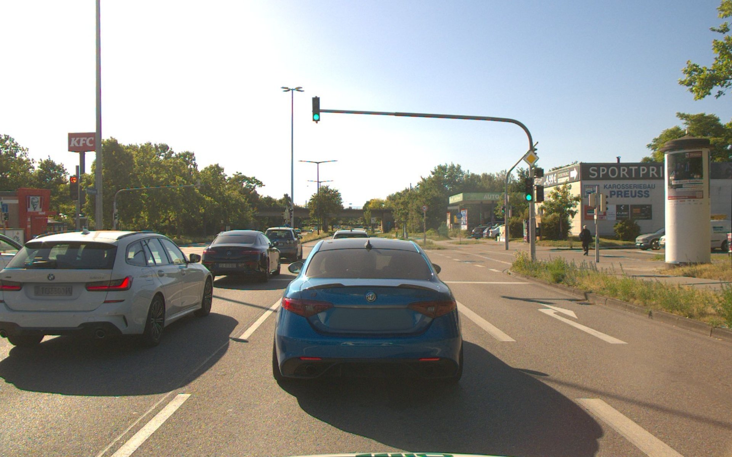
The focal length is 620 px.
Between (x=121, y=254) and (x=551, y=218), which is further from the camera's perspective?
(x=551, y=218)

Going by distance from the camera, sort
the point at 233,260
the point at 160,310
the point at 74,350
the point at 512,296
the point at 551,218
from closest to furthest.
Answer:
the point at 74,350
the point at 160,310
the point at 512,296
the point at 233,260
the point at 551,218

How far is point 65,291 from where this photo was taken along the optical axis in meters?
6.91

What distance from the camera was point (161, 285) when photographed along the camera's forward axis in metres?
8.16

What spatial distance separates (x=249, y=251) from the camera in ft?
54.6

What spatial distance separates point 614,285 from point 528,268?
6729 millimetres

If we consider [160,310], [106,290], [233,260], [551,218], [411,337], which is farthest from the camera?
[551,218]

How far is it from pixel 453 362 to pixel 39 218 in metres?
78.5

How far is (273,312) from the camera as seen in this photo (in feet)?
37.6

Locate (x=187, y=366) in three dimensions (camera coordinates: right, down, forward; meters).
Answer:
(-2.06, 1.52, 6.88)

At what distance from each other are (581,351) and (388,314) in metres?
3.78

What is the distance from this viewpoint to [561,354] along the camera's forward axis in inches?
307

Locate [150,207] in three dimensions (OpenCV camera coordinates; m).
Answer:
(-28.24, -2.08, 78.55)

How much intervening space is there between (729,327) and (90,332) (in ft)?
29.1

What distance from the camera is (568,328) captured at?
32.8 ft

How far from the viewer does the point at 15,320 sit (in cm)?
671

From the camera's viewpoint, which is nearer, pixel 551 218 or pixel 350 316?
pixel 350 316

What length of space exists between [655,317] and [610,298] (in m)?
2.13

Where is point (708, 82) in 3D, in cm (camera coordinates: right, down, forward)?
(1241, -501, 2271)

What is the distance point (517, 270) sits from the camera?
21.9 meters

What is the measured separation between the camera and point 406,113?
73.7 ft

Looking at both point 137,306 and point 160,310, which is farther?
point 160,310

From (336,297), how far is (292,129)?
55014 mm
